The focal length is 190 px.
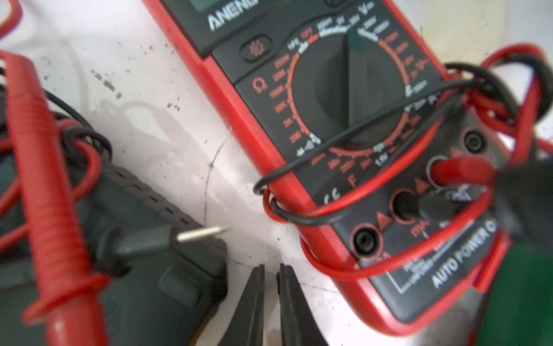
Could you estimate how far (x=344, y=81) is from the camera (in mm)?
76

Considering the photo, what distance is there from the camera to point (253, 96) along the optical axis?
0.248 ft

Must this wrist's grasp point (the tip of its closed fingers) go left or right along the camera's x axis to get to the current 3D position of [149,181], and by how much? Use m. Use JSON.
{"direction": "left", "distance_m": 0.062}

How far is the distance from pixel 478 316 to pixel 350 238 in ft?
0.337

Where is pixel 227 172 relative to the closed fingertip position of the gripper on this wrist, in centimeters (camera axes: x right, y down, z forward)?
(-2.4, -4.8, 0.6)

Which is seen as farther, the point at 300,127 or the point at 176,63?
the point at 176,63

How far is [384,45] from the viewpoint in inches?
3.15

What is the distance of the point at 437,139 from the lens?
7.6 centimetres

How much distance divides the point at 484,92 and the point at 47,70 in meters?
0.197

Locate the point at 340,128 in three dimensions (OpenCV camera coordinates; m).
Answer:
(0.026, -0.014, 0.075)

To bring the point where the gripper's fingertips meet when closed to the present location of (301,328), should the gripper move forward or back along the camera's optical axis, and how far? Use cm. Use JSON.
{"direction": "back", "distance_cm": 3.5}

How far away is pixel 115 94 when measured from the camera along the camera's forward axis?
0.099 meters

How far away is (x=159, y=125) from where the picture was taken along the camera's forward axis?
100 millimetres

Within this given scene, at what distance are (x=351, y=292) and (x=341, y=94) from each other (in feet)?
0.238

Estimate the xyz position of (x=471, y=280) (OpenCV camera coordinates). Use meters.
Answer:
(0.076, 0.040, 0.074)

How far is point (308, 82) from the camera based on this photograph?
76mm

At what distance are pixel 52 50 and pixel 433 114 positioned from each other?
0.178 metres

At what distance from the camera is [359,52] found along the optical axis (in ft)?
0.248

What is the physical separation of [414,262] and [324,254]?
1.29 inches

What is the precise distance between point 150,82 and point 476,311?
0.210 m

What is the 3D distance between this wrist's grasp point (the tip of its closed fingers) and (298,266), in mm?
15

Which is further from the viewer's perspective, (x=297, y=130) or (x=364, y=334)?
(x=364, y=334)

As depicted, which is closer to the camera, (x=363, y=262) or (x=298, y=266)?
(x=363, y=262)

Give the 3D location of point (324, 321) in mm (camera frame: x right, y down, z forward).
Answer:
(27, 74, 100)

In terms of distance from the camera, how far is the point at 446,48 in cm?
11.7
